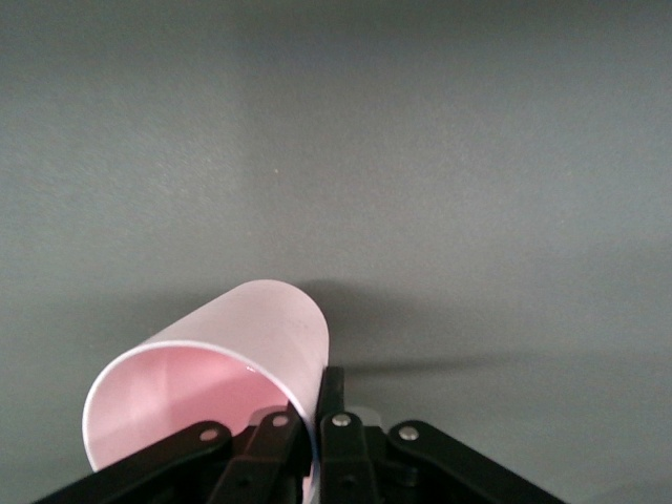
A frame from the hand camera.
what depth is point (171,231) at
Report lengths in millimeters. That's 223 millimetres.
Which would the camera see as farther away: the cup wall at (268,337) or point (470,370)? Point (470,370) lies farther out.
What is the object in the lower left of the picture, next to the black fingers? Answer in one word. Cup
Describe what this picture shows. A pale pink cup lies on its side on a plain grey surface, with black gripper fingers at its rim.
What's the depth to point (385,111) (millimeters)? It's roughly 214 millimetres from the lens.
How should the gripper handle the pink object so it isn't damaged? Pinch its thin wall gently, without squeezing hard enough to bend or crack it.
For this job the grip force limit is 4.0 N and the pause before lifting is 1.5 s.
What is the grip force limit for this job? 4.0 N
